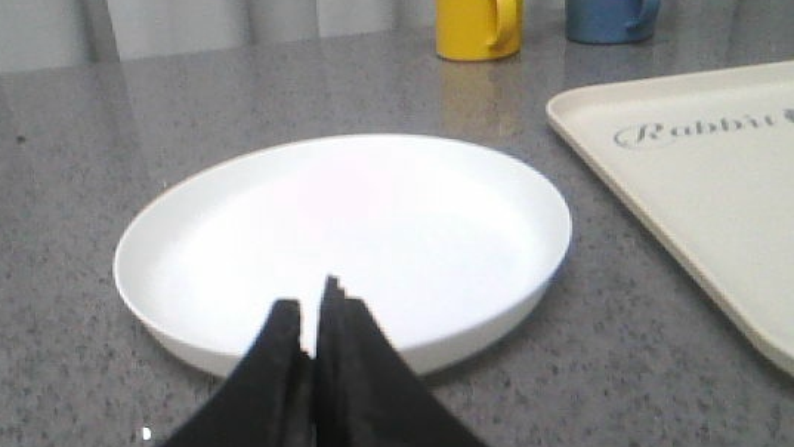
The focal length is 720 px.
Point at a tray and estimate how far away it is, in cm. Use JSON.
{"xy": [694, 150], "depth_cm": 36.5}
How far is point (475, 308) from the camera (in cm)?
26.4
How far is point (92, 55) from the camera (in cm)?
73.0
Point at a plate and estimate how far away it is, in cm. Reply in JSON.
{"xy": [441, 231], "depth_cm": 32.0}
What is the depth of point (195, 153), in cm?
46.3
